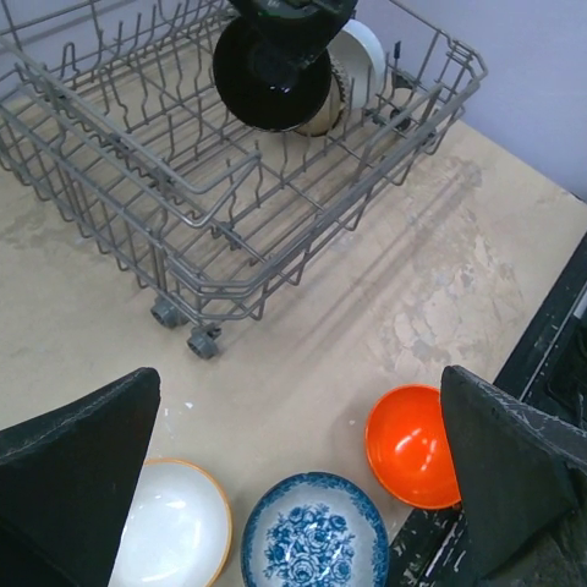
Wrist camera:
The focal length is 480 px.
> Report the distance the blue-and-white patterned bowl at [314, 532] lies ahead of the fingertips along the gripper's heading.
A. 1.9 in B. 4.0 in C. 8.6 in
A
> Is the gripper currently to the right of the bright orange-red bowl at [407, 446], so that it must move left?
A. No B. Yes
A
> Estimate the distance from the camera to the bright orange-red bowl at [407, 446].
A. 36.0 in B. 18.4 in
B
